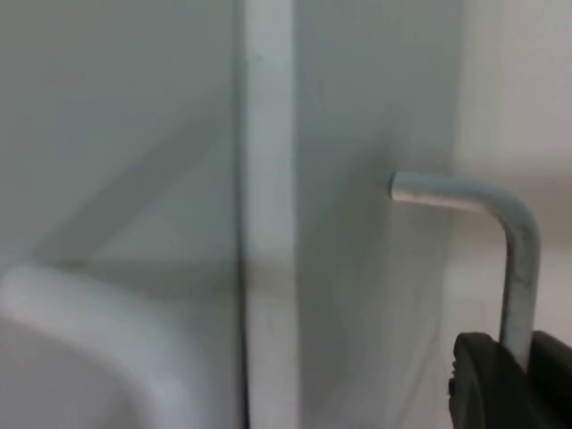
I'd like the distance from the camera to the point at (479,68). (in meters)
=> 0.150 meters
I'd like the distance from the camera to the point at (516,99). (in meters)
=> 0.146 meters
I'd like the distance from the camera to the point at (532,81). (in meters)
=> 0.143 meters
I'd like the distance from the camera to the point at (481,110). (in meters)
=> 0.152 meters
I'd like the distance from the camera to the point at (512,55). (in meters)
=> 0.144 meters
